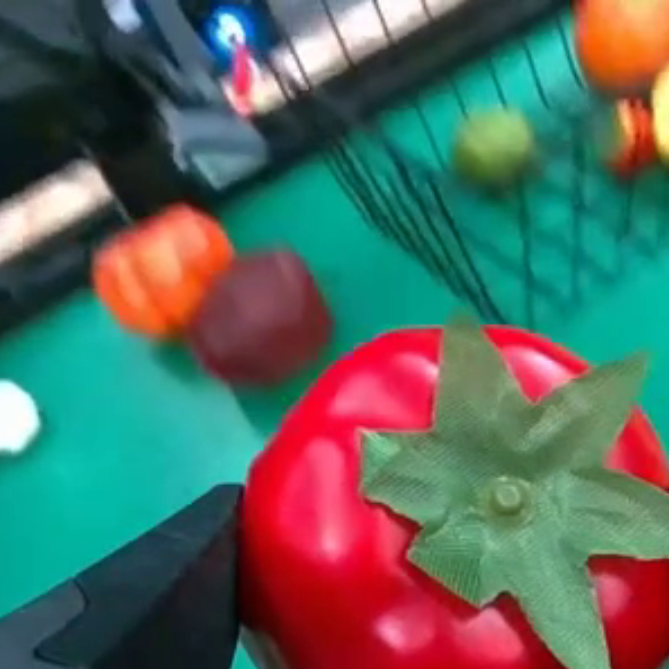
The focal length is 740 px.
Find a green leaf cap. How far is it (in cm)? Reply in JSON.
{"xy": [465, 566], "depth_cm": 8.6}
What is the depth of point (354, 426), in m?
0.097
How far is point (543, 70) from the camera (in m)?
0.510
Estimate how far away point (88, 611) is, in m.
0.068
